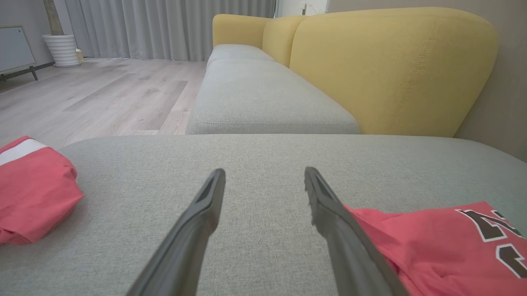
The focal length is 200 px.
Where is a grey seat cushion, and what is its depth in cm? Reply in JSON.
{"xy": [394, 174], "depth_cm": 32.6}
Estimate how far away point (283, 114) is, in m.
0.619
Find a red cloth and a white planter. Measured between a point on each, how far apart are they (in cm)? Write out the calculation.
Red cloth: pixel (454, 257), depth ≈ 17.7 cm
White planter: pixel (61, 43), depth ≈ 230.0 cm
Difference across the image ≈ 305.3 cm
Depth difference = 230.0 - 17.7 = 212.3 cm
Distance = √(difference across the image² + depth difference²) = √(305.3² + 212.3²) = 371.9 cm
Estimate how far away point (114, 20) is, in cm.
289.9
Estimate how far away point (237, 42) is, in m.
2.561
